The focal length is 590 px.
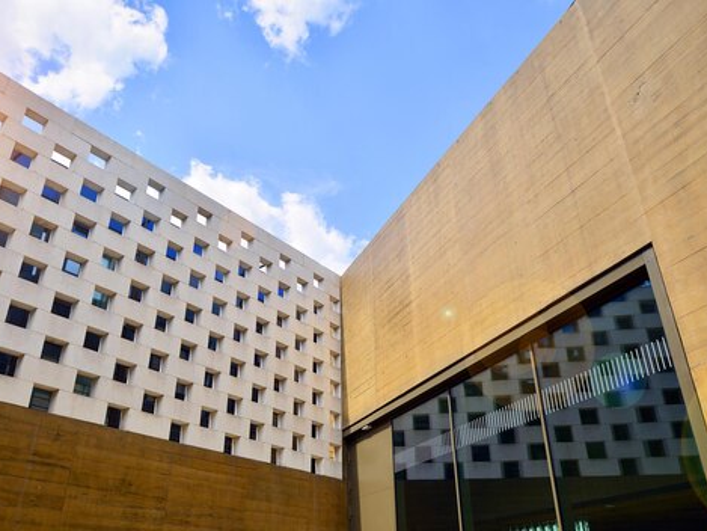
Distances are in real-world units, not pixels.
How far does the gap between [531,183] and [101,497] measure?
48.1ft

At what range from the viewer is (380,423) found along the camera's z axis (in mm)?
22302

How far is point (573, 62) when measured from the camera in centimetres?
1507

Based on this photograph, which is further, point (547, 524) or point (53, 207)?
point (53, 207)

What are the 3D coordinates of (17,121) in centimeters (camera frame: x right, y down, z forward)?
(-1091, -467, 1872)

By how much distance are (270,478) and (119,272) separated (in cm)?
906

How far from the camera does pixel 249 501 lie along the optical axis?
20077 mm

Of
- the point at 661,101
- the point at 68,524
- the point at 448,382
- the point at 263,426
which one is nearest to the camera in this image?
the point at 661,101

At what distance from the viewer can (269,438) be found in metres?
22.2

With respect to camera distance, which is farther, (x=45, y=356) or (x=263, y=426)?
(x=263, y=426)

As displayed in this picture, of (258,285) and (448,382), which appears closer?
(448,382)

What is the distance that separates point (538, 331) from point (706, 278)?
480cm

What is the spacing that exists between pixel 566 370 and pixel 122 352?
13.4 meters

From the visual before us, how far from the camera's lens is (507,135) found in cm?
1711

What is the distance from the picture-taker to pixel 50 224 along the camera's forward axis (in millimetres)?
18473

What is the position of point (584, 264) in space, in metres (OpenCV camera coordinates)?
(5.19, -0.01, 13.58)

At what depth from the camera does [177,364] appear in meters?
20.4

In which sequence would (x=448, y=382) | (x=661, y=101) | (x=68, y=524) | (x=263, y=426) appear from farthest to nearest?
(x=263, y=426) → (x=448, y=382) → (x=68, y=524) → (x=661, y=101)

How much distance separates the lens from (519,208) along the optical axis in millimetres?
15965

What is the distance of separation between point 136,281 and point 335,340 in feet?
32.4

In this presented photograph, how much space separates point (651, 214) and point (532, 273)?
11.9 feet

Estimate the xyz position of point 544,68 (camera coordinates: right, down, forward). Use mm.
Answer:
(5113, -5266, 16084)

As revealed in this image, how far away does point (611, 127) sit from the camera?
1347cm
